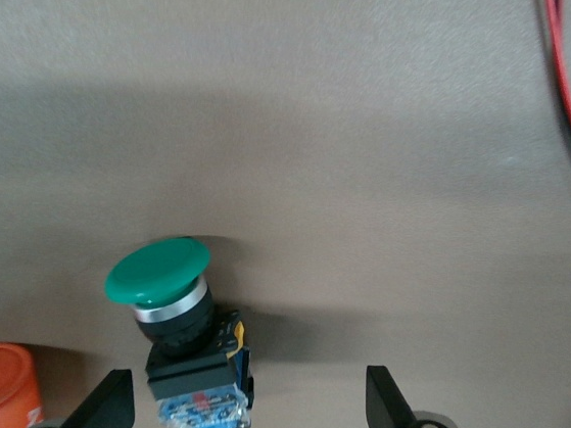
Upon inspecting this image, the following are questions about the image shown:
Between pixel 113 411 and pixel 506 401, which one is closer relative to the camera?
pixel 113 411

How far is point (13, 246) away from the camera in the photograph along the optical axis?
156 mm

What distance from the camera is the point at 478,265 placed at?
16.9 centimetres

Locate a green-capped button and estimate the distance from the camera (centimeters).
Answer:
[177, 330], 14.3 centimeters

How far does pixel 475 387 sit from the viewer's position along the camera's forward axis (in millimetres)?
190

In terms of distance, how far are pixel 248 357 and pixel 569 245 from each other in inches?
5.72

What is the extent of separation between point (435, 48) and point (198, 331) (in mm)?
134

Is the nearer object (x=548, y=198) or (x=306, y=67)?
(x=306, y=67)

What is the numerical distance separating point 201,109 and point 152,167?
2.9cm

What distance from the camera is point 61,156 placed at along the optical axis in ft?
0.48

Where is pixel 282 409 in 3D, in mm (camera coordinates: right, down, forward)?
(-2, 95, 189)

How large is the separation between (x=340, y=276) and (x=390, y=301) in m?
0.03

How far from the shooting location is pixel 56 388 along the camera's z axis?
0.18 meters

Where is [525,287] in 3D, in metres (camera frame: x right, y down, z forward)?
(0.105, 0.032, 0.174)

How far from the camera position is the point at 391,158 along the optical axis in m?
0.15

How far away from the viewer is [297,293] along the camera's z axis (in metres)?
0.17

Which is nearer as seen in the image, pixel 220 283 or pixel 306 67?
pixel 306 67

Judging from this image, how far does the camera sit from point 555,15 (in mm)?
139
